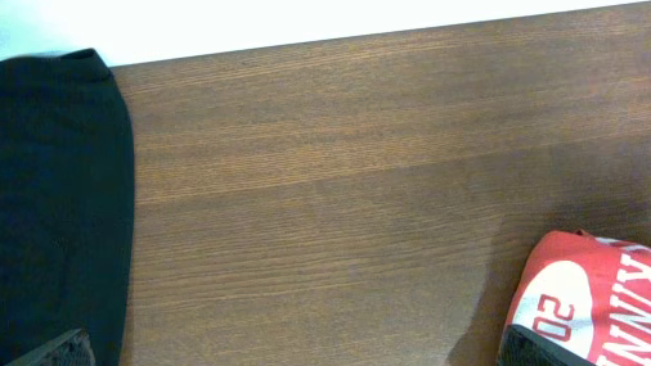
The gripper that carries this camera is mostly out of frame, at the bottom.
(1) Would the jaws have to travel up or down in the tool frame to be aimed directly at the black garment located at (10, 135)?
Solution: It's down in the gripper's frame.
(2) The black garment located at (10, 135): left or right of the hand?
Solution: Left, that's it.
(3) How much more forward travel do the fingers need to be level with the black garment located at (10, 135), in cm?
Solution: It's 31.8 centimetres.
